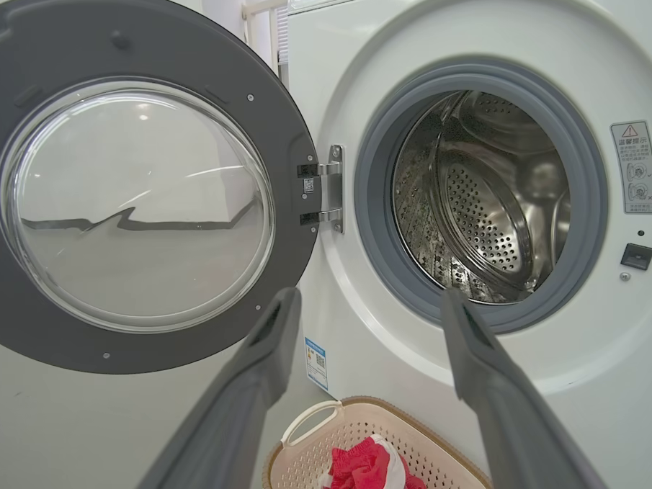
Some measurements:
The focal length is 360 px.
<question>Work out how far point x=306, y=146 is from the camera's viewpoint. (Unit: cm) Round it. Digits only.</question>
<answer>54</answer>
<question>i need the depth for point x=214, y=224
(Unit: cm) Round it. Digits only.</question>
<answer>50</answer>
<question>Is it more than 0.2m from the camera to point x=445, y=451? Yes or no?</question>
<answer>yes</answer>
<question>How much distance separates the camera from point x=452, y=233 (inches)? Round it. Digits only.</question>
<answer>34</answer>
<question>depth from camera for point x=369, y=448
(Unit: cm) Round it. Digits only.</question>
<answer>46</answer>
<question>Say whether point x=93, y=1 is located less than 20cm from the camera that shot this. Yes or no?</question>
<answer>no</answer>
